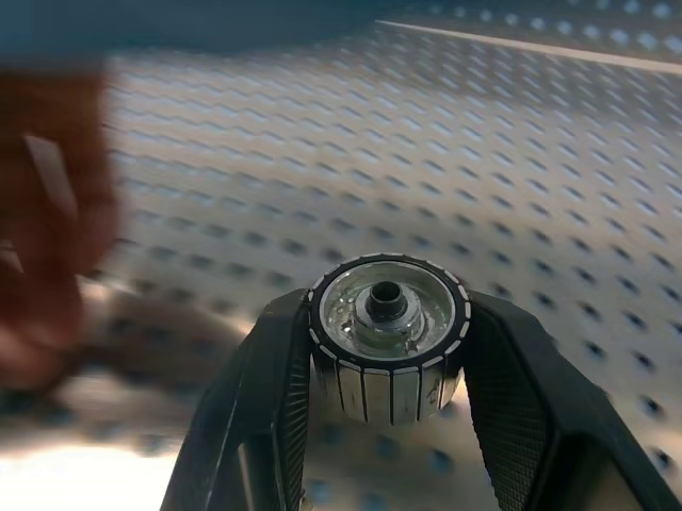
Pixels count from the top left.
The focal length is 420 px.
**Planning a pinch grasp on the metal roller at column 389, row 320: how wide is it?**
It's about 30 mm across.

